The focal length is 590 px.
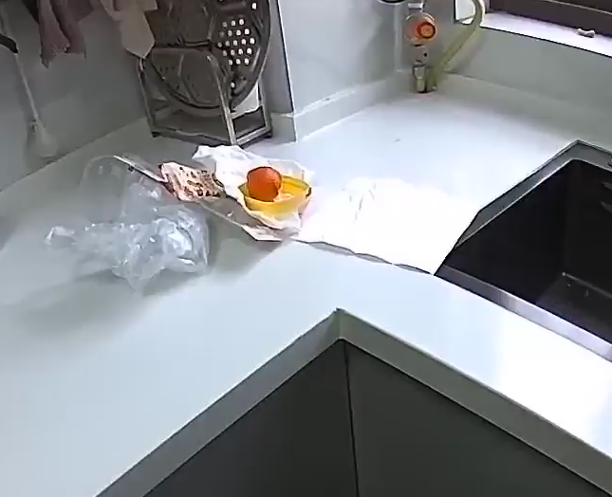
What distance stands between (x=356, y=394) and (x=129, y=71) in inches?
26.26

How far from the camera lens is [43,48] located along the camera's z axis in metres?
0.74

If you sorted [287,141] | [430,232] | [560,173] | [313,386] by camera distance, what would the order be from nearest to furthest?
[313,386] → [430,232] → [560,173] → [287,141]

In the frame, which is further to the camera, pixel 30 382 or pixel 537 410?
pixel 30 382

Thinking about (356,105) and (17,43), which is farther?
(356,105)

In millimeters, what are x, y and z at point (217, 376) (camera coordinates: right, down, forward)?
(-74, 105, 475)

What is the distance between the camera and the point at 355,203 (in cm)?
69.3

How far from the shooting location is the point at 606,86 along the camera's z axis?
2.637ft

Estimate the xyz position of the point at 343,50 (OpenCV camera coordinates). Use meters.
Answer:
(0.057, -0.325, 0.909)

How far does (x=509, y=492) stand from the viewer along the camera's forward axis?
492 millimetres

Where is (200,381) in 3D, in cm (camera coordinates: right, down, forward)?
(-8.8, 10.9, 47.2)

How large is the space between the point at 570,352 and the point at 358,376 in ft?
0.73

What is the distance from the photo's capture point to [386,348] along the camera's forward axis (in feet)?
1.66

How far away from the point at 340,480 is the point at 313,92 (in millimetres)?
574

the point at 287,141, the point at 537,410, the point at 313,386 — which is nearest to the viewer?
the point at 537,410

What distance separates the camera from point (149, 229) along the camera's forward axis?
1.853 feet

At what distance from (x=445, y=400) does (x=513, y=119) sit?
57.9 centimetres

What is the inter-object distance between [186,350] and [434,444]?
260 mm

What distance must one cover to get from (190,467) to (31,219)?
51.6cm

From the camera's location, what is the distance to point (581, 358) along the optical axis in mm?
445

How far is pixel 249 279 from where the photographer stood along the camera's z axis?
58.8 centimetres

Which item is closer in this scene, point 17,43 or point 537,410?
point 537,410

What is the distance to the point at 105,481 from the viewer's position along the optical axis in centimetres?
39.3
